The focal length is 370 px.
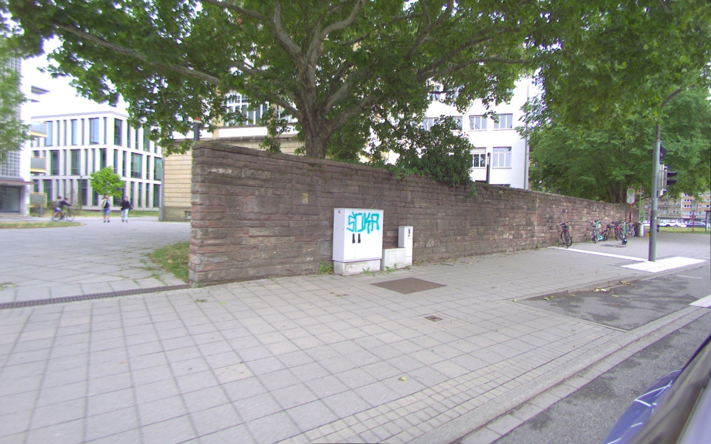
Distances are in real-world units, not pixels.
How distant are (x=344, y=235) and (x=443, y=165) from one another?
4.12 meters

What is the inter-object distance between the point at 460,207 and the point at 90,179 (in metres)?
52.7

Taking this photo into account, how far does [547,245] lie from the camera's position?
15.7 m

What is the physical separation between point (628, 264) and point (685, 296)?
486cm

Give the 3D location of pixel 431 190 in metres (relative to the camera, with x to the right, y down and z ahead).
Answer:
(2.25, -0.72, 10.15)

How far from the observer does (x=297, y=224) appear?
7317 millimetres

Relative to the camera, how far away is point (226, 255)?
6.38 m

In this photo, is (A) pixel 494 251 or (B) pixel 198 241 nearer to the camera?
(B) pixel 198 241

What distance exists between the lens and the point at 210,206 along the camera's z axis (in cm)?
617

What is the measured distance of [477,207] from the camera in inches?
463

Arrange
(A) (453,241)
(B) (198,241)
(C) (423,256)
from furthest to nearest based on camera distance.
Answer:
(A) (453,241), (C) (423,256), (B) (198,241)

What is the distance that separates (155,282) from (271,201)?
7.72ft

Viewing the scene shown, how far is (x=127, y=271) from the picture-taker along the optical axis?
6937 mm

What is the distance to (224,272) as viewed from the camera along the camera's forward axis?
20.9 feet

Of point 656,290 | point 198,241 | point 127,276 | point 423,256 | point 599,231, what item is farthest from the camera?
point 599,231

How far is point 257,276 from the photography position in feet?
22.1

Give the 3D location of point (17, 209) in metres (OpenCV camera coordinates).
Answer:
(-26.13, -0.60, 28.83)

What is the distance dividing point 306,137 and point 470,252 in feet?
20.3

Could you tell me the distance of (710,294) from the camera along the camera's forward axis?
711cm

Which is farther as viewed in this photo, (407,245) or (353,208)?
(407,245)

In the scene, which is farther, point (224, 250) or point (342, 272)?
point (342, 272)

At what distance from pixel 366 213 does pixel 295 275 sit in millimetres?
1988

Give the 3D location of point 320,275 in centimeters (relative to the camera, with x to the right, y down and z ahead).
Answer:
(-60, 111, 737)
